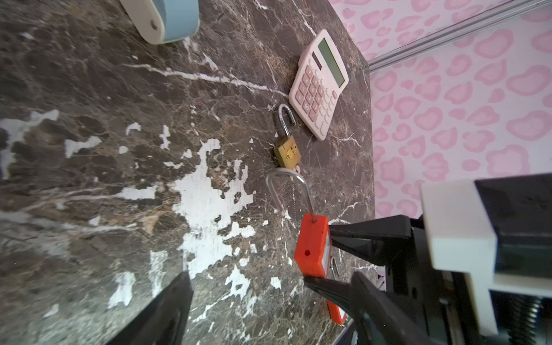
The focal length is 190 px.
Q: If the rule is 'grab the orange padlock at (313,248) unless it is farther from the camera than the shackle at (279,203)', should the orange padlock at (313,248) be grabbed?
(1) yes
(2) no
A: (1)
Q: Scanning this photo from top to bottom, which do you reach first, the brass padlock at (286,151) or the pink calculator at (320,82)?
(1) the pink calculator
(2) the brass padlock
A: (1)
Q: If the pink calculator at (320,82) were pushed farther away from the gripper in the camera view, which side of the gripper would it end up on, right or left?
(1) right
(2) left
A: (1)
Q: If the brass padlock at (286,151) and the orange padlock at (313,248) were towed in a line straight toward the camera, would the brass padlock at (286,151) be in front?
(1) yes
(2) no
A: (2)
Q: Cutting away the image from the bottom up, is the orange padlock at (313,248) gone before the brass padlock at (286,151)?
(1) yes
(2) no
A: (1)
